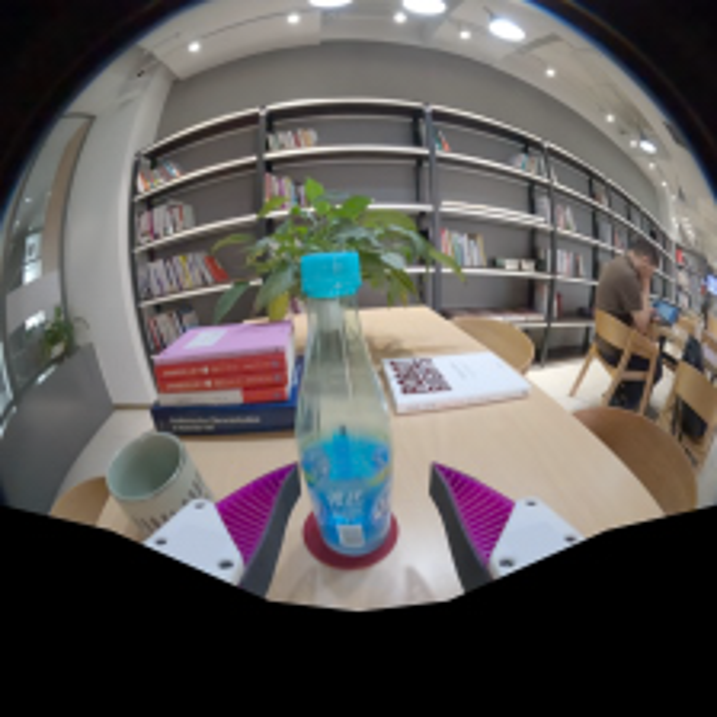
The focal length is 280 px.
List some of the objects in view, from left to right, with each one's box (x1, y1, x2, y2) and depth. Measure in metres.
ceramic mug: [106, 432, 214, 538]; 0.217 m
dark blue book: [150, 355, 304, 435]; 0.353 m
pink book: [154, 320, 294, 365]; 0.374 m
red book: [154, 352, 288, 381]; 0.349 m
red book: [157, 371, 288, 394]; 0.355 m
red book: [205, 256, 230, 282]; 1.694 m
clear plastic bottle: [294, 253, 394, 557]; 0.146 m
dark red coaster: [304, 512, 397, 570]; 0.211 m
white book: [381, 352, 528, 413]; 0.452 m
wooden chair: [451, 317, 535, 375]; 0.786 m

